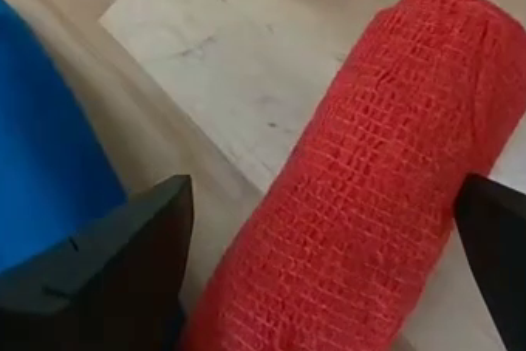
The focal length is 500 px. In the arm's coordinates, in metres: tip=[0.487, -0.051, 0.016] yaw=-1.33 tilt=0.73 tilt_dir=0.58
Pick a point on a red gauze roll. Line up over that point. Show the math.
Red gauze roll: at (327, 265)
Where the gripper would land: (327, 192)
Gap right in the picture ≈ 0.000 m
Gap up in the picture ≈ -0.016 m
Picture right, in the arm's axes = (cos(yaw), sin(yaw)) = (cos(-1.33), sin(-1.33)) = (0.238, -0.971)
Picture up, in the arm's axes = (-sin(yaw), cos(yaw)) = (0.971, 0.238)
Move = gap right × picture right + gap up × picture up = 0.000 × (0.238, -0.971) + (-0.016) × (0.971, 0.238) = (-0.016, -0.004) m
Target = tip + move = (0.487, -0.051) + (-0.016, -0.004) = (0.471, -0.055) m
Length of the move = √((-0.016)² + (-0.004)²) = 0.016 m
Already lined up (within 0.02 m)? 0.016 < 0.02, so yes
